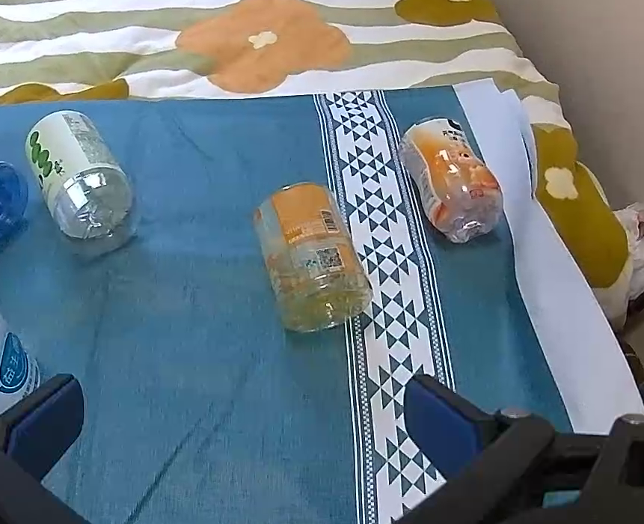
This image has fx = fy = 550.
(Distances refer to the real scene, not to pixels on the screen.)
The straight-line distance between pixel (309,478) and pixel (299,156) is 270 millimetres.
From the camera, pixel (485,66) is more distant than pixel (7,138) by 365 millimetres.
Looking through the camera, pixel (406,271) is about 413 millimetres away.
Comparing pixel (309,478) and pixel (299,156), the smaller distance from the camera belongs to pixel (309,478).
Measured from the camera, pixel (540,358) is 358 millimetres away.
